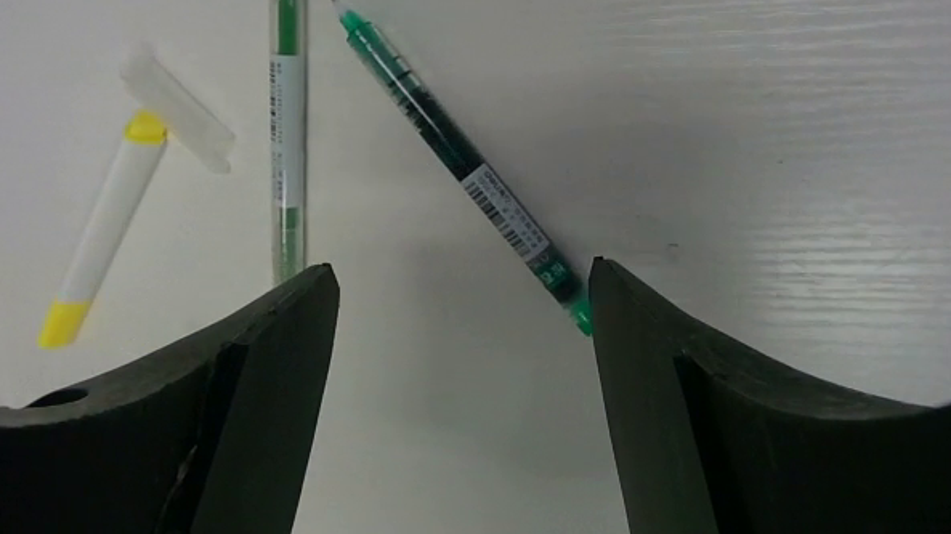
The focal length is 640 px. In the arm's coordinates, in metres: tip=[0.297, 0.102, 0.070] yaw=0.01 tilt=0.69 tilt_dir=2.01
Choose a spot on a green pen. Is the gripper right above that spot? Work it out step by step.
Green pen: at (489, 193)
Spot straight below the gripper: (510, 226)
Gap right in the picture ~ -0.006 m
Gap up in the picture ~ 0.009 m
Picture right, in the arm's axes = (cos(yaw), sin(yaw)) = (cos(0.01), sin(0.01)) = (1.000, 0.010)
Picture up, in the arm's axes = (-sin(yaw), cos(yaw)) = (-0.010, 1.000)
Move = gap right * picture right + gap up * picture up = -0.006 * (1.000, 0.010) + 0.009 * (-0.010, 1.000) = (-0.006, 0.009) m
Target = tip + move = (0.297, 0.102) + (-0.006, 0.009) = (0.291, 0.111) m
Length of the move = sqrt((-0.006)**2 + 0.009**2) = 0.011 m
Lined up (within 0.02 m)? 0.011 < 0.02, so yes
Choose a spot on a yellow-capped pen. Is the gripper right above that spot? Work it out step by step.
Yellow-capped pen: at (145, 141)
Spot straight below the gripper: (510, 226)
Gap right in the picture ~ -0.129 m
Gap up in the picture ~ 0.020 m
Picture right, in the arm's axes = (cos(yaw), sin(yaw)) = (cos(0.01), sin(0.01)) = (1.000, 0.010)
Picture up, in the arm's axes = (-sin(yaw), cos(yaw)) = (-0.010, 1.000)
Move = gap right * picture right + gap up * picture up = -0.129 * (1.000, 0.010) + 0.020 * (-0.010, 1.000) = (-0.129, 0.019) m
Target = tip + move = (0.297, 0.102) + (-0.129, 0.019) = (0.168, 0.121) m
Length of the move = sqrt((-0.129)**2 + 0.019**2) = 0.130 m
Lined up (within 0.02 m)? 0.130 >= 0.02, so no
